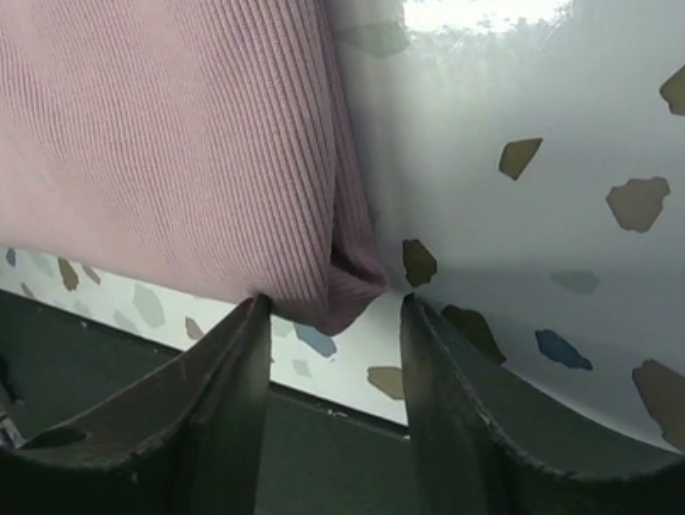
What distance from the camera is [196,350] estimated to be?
0.361 feet

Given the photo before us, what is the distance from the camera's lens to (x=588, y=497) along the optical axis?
1.77 inches

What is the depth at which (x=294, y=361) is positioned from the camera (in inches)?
7.66

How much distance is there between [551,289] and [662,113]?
4.1 cm

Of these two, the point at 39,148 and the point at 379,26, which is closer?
the point at 379,26

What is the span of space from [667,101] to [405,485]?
131 millimetres

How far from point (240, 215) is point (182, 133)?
0.070 feet

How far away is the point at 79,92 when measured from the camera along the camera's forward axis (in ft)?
0.520

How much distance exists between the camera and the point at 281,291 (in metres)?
0.145

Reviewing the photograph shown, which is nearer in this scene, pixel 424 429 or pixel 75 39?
pixel 424 429

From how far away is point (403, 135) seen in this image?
126mm

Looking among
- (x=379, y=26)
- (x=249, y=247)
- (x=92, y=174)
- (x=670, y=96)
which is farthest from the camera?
(x=92, y=174)

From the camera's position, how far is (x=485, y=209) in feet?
0.408

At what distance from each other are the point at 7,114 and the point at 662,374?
17.3 cm

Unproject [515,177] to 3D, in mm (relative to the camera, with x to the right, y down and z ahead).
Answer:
(30, -14, 117)

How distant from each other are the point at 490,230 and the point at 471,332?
2.8cm

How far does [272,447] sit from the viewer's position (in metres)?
0.226

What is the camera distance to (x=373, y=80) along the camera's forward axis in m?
0.124

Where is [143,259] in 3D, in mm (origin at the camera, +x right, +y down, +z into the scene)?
(-52, 0, 176)

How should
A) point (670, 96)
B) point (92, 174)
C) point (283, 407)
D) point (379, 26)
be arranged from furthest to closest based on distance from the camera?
point (283, 407) → point (92, 174) → point (379, 26) → point (670, 96)

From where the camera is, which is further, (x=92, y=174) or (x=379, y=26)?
(x=92, y=174)

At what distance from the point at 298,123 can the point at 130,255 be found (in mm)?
79

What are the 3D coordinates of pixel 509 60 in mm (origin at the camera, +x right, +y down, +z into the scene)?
(27, -31, 105)
